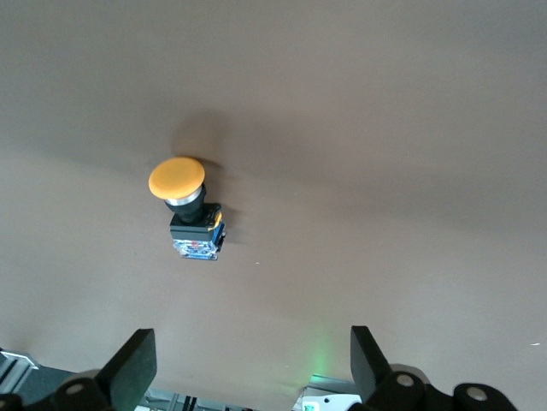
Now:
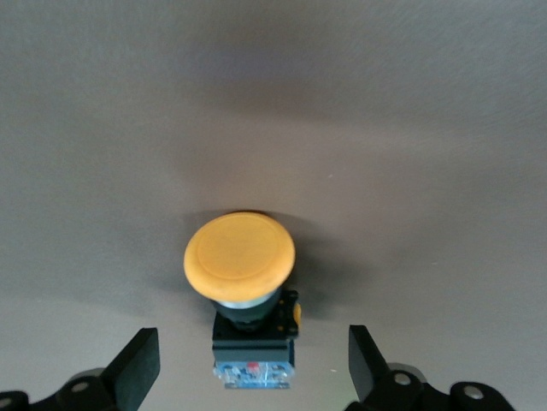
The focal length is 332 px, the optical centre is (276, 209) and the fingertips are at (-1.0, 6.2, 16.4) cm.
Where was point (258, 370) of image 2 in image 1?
[197, 246]
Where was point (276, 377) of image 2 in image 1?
[208, 252]
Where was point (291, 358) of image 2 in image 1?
[215, 241]
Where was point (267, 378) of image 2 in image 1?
[202, 252]
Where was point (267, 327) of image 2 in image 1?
[199, 221]
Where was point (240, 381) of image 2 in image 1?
[189, 253]
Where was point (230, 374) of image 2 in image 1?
[182, 248]
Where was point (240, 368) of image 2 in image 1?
[187, 245]
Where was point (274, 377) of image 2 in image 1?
[207, 252]
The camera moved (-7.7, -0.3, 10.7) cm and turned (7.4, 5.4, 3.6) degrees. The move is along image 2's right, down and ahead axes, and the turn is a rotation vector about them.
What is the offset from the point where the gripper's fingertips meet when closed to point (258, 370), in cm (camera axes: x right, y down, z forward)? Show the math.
Same point in image 1: (197, 246)
Lens distortion: small
Without the rotation = (197, 246) rotated by (-7.4, -5.4, -3.6) degrees = (165, 298)
Parallax in x = 165 - 258 = -93 px
Pixels from centre = 165 - 276 = -111 px
Depth = (focal length * move right - pixels from centre * move ahead) / parallax = (332 * (-7.7) - (-111) * 10.7) / (-93) = (-2556.4 - (-1187.7)) / (-93) = -1368.7 / (-93) = 14.7 cm
Right of the camera = (x - centre x) * depth / focal length = (258 - 276) * 14.7 / 332 = -0.8 cm
Down from the camera = (y - centre y) * depth / focal length = (370 - 209) * 14.7 / 332 = 7.1 cm
Offset = (right, down, depth) - fingertips = (-0.8, 7.1, 14.7) - (-1.0, 6.2, 16.4) = (0.2, 0.9, -1.7) cm
Between the fingers? yes
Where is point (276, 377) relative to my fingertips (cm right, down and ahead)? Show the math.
Same point in image 1: (208, 252)
Lens distortion: small
Without the rotation = (208, 252) rotated by (-7.4, -5.4, -3.6) degrees = (177, 304)
Parallax in x = 177 - 276 = -99 px
Pixels from centre = 177 - 276 = -99 px
Depth = (focal length * move right - pixels from centre * move ahead) / parallax = (332 * (-7.7) - (-99) * 10.7) / (-99) = (-2556.4 - (-1059.3)) / (-99) = -1497.1 / (-99) = 15.1 cm
Right of the camera = (x - centre x) * depth / focal length = (276 - 276) * 15.1 / 332 = 0.0 cm
Down from the camera = (y - centre y) * depth / focal length = (377 - 209) * 15.1 / 332 = 7.6 cm
Offset = (right, down, depth) - fingertips = (0.0, 7.6, 15.1) - (-1.0, 6.2, 16.4) = (1.0, 1.4, -1.3) cm
Between the fingers? maybe
